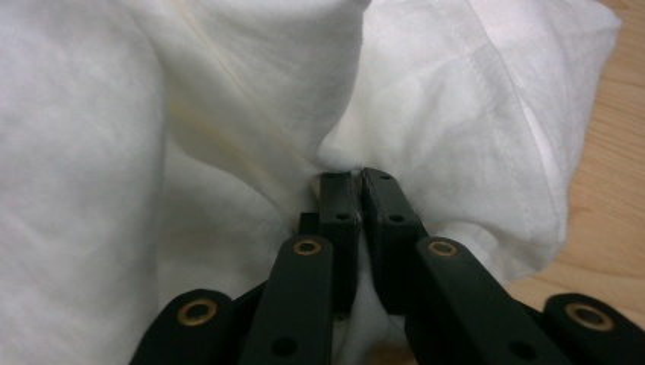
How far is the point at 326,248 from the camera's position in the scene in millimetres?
71

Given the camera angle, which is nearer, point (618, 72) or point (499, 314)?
point (499, 314)

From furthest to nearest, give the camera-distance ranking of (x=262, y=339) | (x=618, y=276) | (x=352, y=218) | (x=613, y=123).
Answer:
(x=613, y=123)
(x=618, y=276)
(x=352, y=218)
(x=262, y=339)

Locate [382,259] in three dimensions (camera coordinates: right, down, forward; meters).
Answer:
(0.014, 0.018, 0.079)

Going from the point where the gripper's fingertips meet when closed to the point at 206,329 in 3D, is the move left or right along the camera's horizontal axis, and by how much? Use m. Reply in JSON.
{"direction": "left", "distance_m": 0.028}

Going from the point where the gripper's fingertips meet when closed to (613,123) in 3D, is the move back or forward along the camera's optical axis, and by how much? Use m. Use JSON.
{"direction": "forward", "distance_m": 0.045}

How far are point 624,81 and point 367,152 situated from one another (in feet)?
0.523

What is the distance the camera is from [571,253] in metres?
0.125

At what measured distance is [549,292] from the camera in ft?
0.347

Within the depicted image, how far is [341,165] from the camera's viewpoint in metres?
0.109

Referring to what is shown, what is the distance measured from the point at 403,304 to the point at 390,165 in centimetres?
4.6

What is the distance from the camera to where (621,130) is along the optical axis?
156 millimetres

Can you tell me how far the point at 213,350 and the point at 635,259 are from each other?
157mm

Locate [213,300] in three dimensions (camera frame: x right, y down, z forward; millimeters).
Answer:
(-20, 22, 61)

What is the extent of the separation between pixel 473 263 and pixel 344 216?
30 mm

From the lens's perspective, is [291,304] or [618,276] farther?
[618,276]

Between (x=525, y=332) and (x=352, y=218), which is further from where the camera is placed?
(x=352, y=218)

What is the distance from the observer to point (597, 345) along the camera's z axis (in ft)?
0.164

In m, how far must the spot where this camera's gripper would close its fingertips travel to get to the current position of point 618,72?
0.174

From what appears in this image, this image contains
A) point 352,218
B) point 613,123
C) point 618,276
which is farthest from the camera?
point 613,123

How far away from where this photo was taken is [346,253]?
80mm

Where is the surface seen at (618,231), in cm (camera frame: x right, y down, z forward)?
(11.8, 2.0, 13.1)

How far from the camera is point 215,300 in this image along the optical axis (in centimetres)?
6.1

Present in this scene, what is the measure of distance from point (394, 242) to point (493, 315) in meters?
0.028

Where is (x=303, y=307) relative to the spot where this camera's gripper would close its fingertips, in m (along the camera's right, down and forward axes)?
(-0.012, 0.015, -0.057)

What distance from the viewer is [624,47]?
0.185 m

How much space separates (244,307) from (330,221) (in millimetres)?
27
